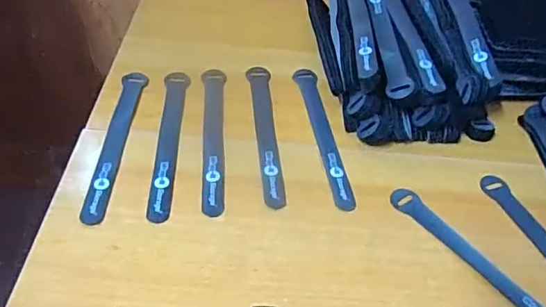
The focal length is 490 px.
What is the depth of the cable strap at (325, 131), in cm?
50.2
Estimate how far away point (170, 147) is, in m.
0.482
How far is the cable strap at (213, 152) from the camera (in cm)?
48.9
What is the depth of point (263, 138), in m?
0.496
